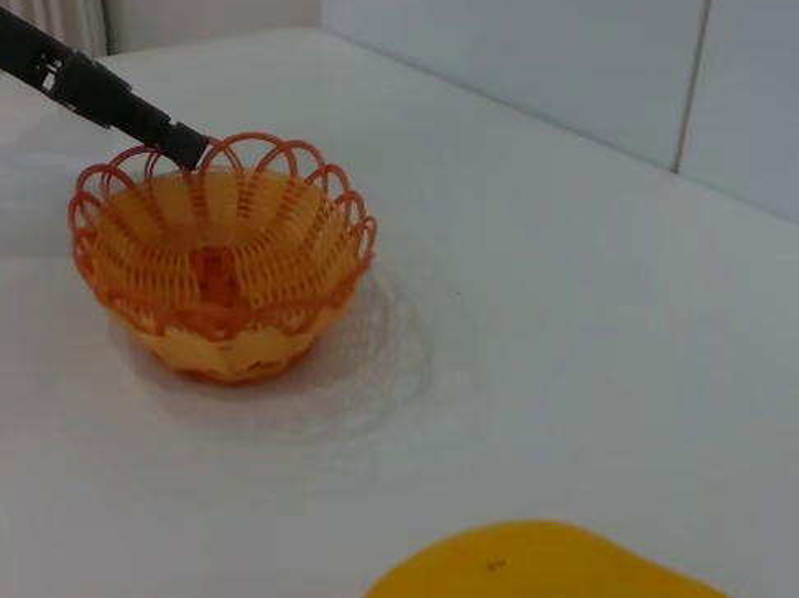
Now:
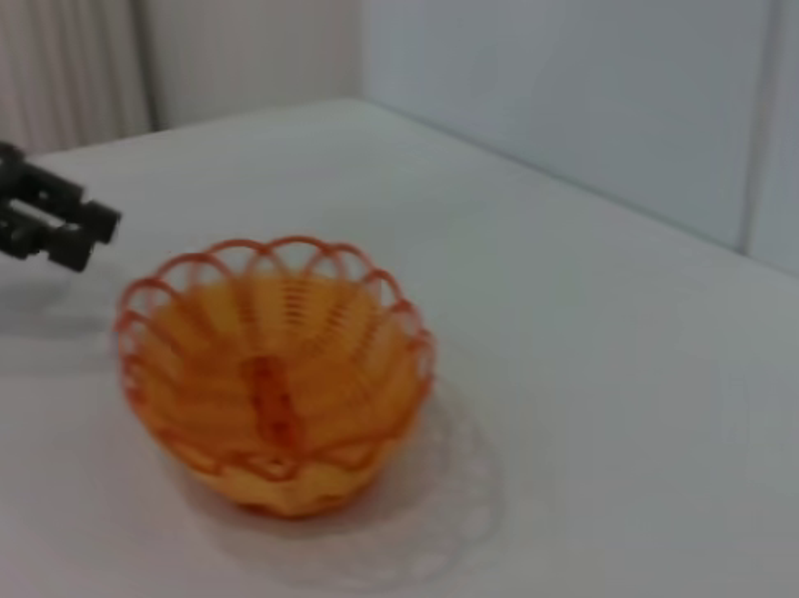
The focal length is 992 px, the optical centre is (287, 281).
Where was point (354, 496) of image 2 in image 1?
[292, 366]
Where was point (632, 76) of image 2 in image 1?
[584, 0]
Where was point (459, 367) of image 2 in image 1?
[401, 262]
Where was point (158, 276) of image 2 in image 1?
[115, 164]
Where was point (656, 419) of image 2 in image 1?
[581, 310]
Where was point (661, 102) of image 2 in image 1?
[610, 25]
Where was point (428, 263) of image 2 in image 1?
[379, 173]
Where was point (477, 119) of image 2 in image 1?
[437, 45]
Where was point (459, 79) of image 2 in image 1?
[421, 6]
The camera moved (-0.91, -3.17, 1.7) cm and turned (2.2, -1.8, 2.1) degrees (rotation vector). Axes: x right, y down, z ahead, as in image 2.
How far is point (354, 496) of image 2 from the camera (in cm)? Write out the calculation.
In image 1: (292, 366)
Lens distortion: small
Corrected for the turn = (292, 366) rotated by (-2.2, 1.8, -2.1) degrees = (327, 404)
Disparity in y = 404 − 496 = -92 px
Pixels from centre = 404 − 281 = 123 px
Depth = (focal length × move down − pixels from centre × move ahead) ÷ disparity = (992 × (-3.17) − 123 × 1.7) ÷ (-92) = (-3144.64 − 209.1) ÷ (-92) = -3353.74 ÷ (-92) = 36.5 cm
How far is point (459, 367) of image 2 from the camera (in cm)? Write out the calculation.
In image 1: (401, 262)
Lens distortion: small
Corrected for the turn = (401, 262) rotated by (-2.2, 1.8, -2.1) degrees = (433, 295)
Disparity in y = 295 − 367 = -72 px
Pixels from centre = 295 − 281 = 14 px
Depth = (focal length × move down − pixels from centre × move ahead) ÷ disparity = (992 × (-3.17) − 14 × 1.7) ÷ (-72) = (-3144.64 − 23.8) ÷ (-72) = -3168.44 ÷ (-72) = 44.0 cm
